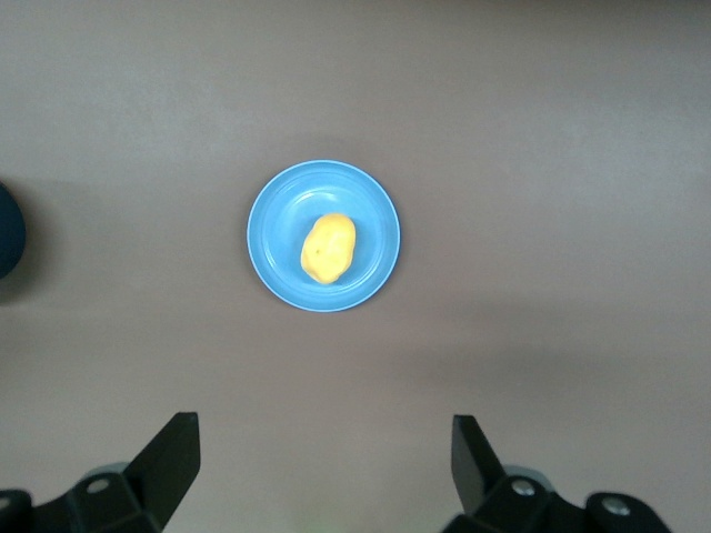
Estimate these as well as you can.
To land the fingertips on the lumpy yellow potato, translate the gripper 0.022 m to the left, 0.045 m up and 0.380 m forward.
Along where the gripper points, the separation between its tips and the blue plate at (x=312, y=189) is 0.420 m.
Lining the jaws up with the blue plate requires a translation of 0.045 m to the left and 0.116 m up.
